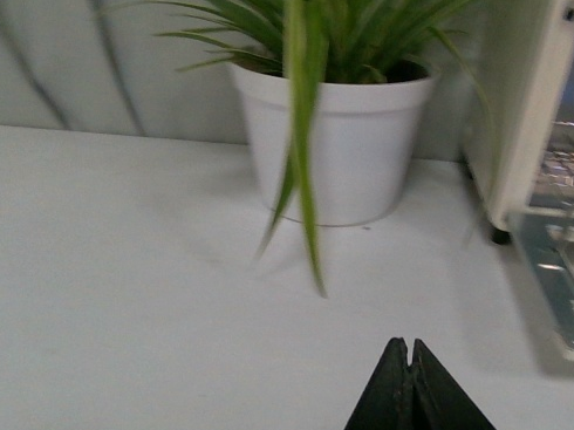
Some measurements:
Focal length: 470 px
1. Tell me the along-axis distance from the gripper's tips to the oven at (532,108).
Approx. 26.5 cm.
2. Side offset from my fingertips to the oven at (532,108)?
Right: 11.6 cm.
